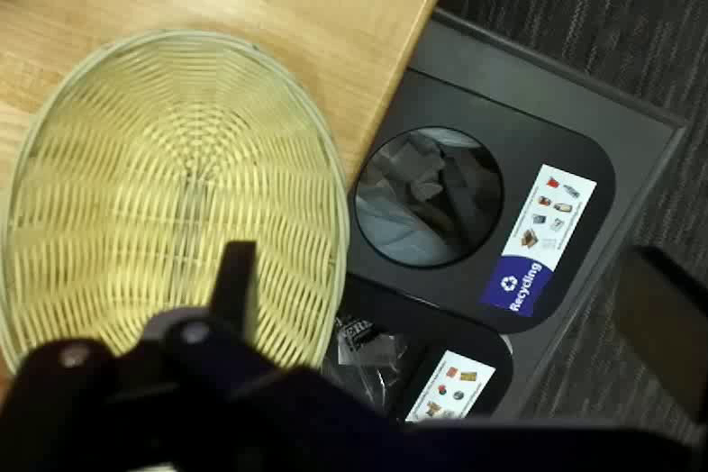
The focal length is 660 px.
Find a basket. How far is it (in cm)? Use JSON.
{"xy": [178, 161], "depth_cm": 35.2}
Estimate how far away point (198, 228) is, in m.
0.365
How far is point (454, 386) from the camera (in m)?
0.938
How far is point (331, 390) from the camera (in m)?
0.092
